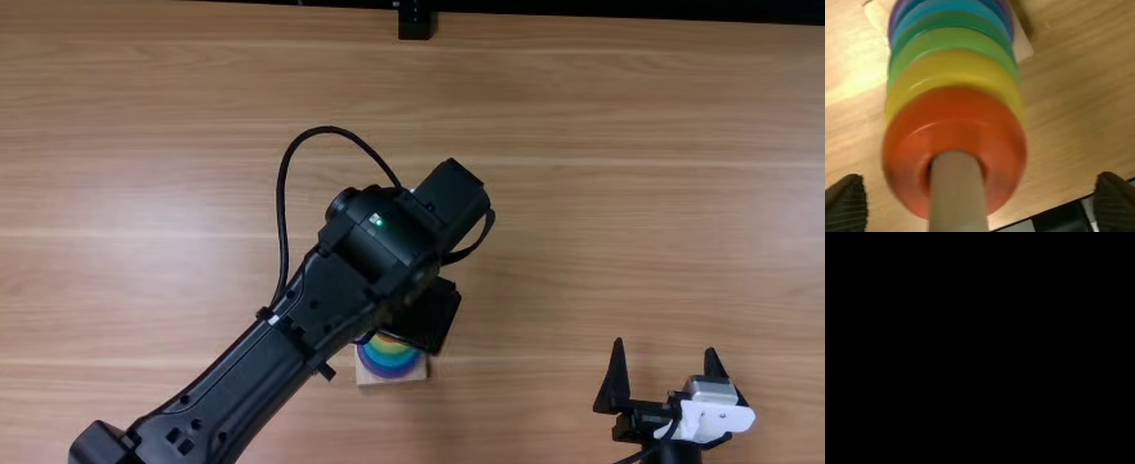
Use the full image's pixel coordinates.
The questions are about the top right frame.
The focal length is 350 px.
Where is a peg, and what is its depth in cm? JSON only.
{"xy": [957, 200], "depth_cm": 8.0}
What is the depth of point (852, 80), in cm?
25.7
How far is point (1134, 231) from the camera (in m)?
0.061
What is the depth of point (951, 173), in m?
0.087
